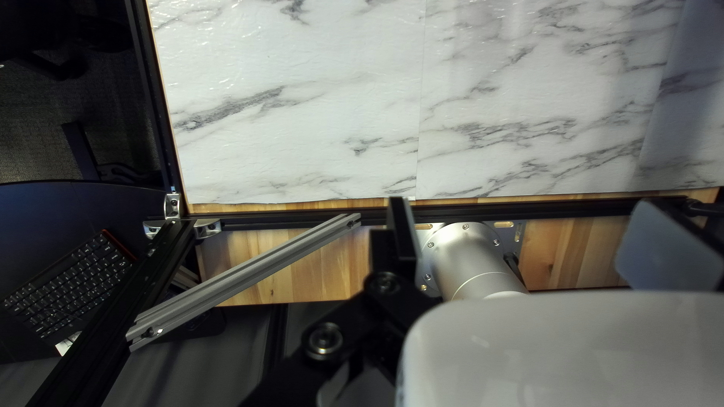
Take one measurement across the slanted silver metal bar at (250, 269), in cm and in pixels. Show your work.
Real span ≈ 28.6 cm
Opposite edges: (126, 338), (350, 214)
Apparent span = √((350 - 126)² + (338 - 214)²) = 256 px
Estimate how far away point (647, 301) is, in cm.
7.6
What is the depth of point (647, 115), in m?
0.525
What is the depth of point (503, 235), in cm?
58.1
